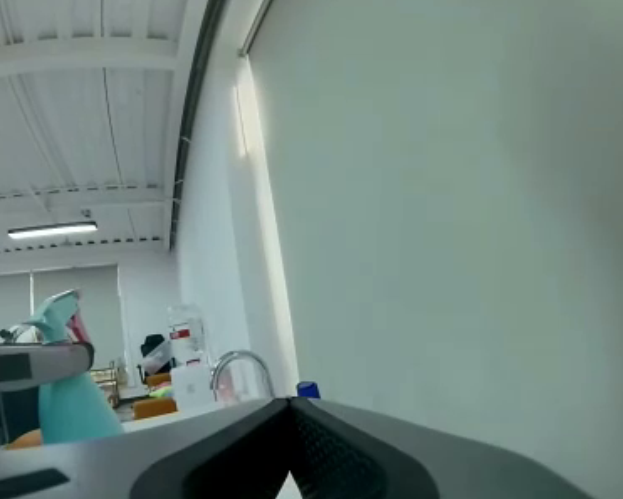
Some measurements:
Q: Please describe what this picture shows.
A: The picture shows an indoor room with a large pale panel on the right, a white beamed ceiling with a lit lamp, a teal object and various items on the left, and black gripper fingers at the bottom.
Q: Of the point at (138,135) and the spot seen at (76,392), which sits deeper in the scene? Tell me briefly.
A: I'd go with the point at (138,135).
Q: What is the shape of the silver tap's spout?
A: The spout is curved in an arch.
Q: What's the camera's distance to the point at (262,178) (meters)? Tell me briefly.
A: 1.05 m.
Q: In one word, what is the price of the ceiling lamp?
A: Unknown
